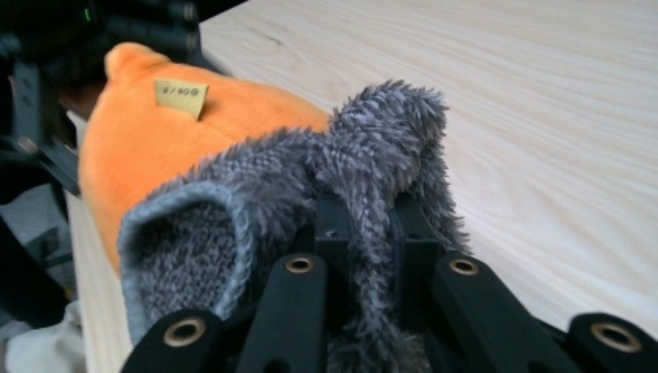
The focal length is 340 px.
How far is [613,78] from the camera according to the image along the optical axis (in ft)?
0.786

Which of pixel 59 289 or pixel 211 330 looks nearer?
pixel 211 330

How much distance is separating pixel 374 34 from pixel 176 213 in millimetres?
337

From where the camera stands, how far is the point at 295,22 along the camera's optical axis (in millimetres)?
435

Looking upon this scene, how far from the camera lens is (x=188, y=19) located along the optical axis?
204 mm

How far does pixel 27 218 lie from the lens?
1.478 meters

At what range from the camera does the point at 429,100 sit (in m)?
0.094

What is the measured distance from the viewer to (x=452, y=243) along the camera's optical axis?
0.327 ft

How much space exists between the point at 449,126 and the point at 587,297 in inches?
5.32

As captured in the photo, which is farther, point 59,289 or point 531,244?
point 59,289

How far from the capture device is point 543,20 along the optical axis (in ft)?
1.017

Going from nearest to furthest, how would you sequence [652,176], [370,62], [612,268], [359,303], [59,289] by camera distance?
1. [359,303]
2. [612,268]
3. [652,176]
4. [370,62]
5. [59,289]

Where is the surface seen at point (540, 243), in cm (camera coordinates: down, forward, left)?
(2.8, 17.1, -10.9)

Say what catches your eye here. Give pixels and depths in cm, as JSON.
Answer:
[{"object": "cloth", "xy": [272, 193], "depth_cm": 9.0}, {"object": "orange plush", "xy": [155, 146], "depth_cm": 11.3}, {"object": "small yellow tag", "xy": [180, 97], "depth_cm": 12.5}]

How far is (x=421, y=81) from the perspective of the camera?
0.945 ft

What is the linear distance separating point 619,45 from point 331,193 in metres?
0.306

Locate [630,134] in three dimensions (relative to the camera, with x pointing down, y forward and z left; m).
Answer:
(-0.032, 0.204, -0.185)

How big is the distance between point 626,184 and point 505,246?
7.8cm
